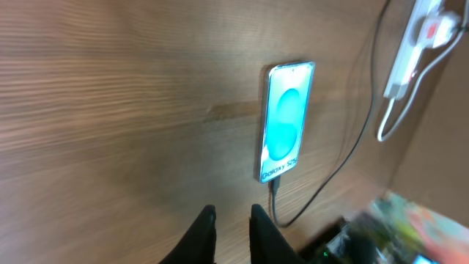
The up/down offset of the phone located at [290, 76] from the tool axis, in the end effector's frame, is 15 mm up.
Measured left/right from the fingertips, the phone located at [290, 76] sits 59 mm right.
